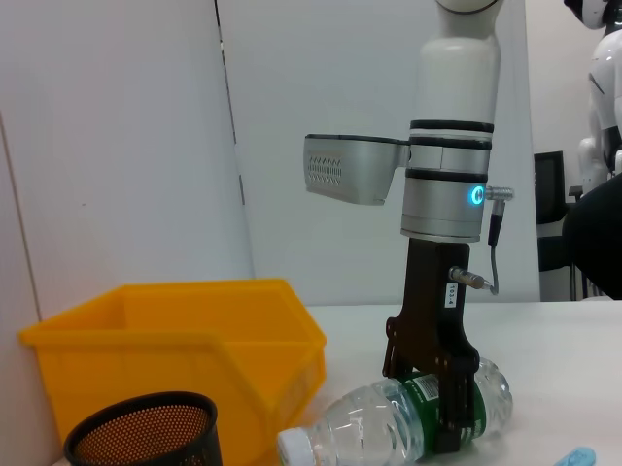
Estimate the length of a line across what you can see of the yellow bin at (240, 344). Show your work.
Physical size ≈ 23.4 cm
Edge pixels: (44, 381), (324, 369)
Size in pixels = sqrt((324 - 44)^2 + (381 - 369)^2) = 280 px
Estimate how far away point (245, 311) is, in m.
0.55
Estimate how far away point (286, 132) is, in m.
0.83
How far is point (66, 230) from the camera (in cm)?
54.1
